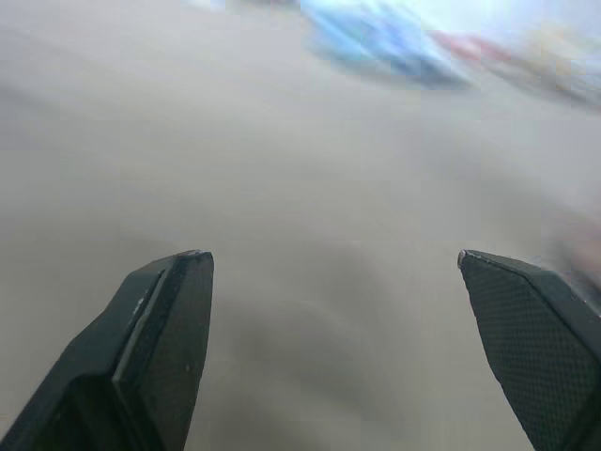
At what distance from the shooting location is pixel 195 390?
0.08 metres

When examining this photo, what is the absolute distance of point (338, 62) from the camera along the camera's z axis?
0.35 m

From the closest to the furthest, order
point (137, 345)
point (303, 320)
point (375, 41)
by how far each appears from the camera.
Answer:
point (137, 345)
point (303, 320)
point (375, 41)

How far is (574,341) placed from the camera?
5.9 centimetres

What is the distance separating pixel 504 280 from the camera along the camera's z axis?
79 millimetres

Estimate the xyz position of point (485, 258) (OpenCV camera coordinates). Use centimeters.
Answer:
(4.5, 0.8, 8.8)

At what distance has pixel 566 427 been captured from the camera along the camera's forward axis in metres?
0.06

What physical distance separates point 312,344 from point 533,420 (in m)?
0.06

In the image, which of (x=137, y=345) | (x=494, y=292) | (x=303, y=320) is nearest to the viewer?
(x=137, y=345)

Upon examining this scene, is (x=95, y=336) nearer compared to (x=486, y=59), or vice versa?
(x=95, y=336)

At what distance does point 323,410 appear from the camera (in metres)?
0.09

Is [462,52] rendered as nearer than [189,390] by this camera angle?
No

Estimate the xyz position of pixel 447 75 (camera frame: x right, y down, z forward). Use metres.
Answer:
(0.141, -0.145, 0.351)

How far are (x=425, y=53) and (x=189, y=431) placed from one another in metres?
0.40

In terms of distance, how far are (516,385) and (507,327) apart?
12 mm

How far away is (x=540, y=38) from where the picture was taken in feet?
1.31

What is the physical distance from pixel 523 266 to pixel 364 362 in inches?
1.92

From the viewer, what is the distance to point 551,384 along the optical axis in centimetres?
6.4

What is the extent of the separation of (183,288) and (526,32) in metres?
0.49

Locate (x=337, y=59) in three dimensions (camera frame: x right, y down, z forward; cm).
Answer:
(3.7, -16.3, 35.9)

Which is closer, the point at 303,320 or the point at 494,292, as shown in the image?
the point at 494,292

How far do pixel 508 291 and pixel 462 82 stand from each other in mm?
372

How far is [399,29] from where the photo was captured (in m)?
0.43
